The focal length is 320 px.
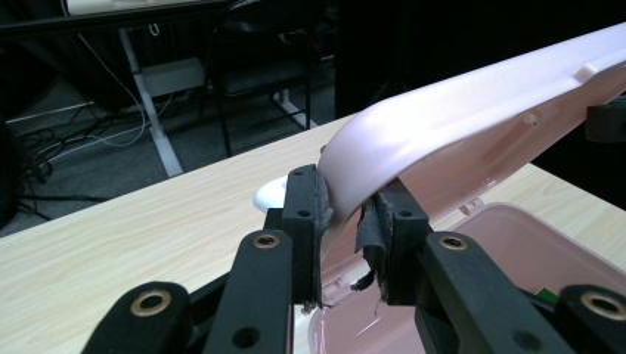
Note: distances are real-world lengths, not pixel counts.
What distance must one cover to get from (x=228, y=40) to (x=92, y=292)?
1007mm

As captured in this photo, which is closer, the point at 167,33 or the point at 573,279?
the point at 573,279

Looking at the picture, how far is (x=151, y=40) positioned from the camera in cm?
167.2

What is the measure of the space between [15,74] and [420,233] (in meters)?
2.19

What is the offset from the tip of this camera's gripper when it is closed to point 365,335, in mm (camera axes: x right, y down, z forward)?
(38, 138, 176)

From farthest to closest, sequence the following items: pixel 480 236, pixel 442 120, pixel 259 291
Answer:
pixel 480 236, pixel 442 120, pixel 259 291

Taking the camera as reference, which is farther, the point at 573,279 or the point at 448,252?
the point at 573,279

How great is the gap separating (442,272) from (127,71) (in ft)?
6.55

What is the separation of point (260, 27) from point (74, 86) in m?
1.22

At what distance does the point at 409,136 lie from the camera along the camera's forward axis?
9.2 centimetres

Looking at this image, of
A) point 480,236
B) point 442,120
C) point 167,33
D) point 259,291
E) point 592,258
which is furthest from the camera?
point 167,33

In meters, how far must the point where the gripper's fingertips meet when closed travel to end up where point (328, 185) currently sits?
0.01

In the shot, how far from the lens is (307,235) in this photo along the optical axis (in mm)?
78

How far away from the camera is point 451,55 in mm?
1106

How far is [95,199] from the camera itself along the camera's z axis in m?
1.36

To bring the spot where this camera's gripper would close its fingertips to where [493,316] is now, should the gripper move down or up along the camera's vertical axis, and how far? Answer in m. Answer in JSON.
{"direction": "down", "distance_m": 0.016}

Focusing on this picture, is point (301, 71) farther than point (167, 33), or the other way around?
point (167, 33)

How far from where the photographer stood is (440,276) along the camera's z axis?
0.06m

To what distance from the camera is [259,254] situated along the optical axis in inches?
2.65

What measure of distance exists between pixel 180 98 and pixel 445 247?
2.09 meters

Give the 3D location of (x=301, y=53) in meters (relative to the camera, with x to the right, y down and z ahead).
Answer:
(-0.044, -0.563, 1.465)

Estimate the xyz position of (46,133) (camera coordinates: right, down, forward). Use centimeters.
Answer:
(-147.9, -23.9, 176.8)

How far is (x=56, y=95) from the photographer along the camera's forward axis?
5.789ft

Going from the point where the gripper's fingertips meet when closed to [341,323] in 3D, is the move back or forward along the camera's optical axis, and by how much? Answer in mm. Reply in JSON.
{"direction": "forward", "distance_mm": 124}

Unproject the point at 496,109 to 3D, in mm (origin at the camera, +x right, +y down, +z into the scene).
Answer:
(58, -21, 100)

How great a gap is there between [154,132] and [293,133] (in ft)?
2.36

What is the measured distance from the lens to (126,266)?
37.8 centimetres
